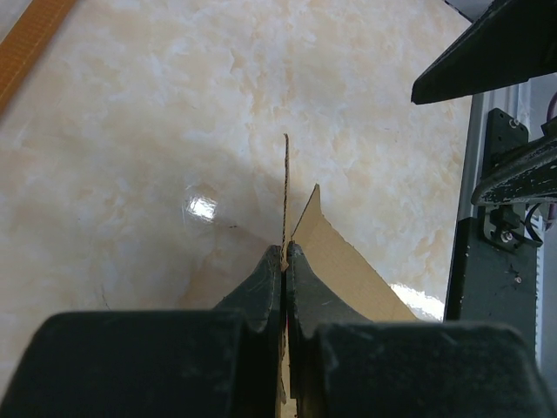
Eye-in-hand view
**How far is pixel (244, 212) from where the picture was taken? (Unit: cm)**
30.0 centimetres

**Depth estimate for pixel (366, 117), please. (Unit: cm)**
38.4 centimetres

**If I'm looking through this camera, how far away is pixel (428, 307)? (Unit: cm)**
35.3 centimetres

**What distance is pixel (7, 288) from the camera at? (Unit: cm)**
22.3 centimetres

**Which is the more faraway one, pixel (144, 238) or pixel (399, 232)?**
pixel (399, 232)

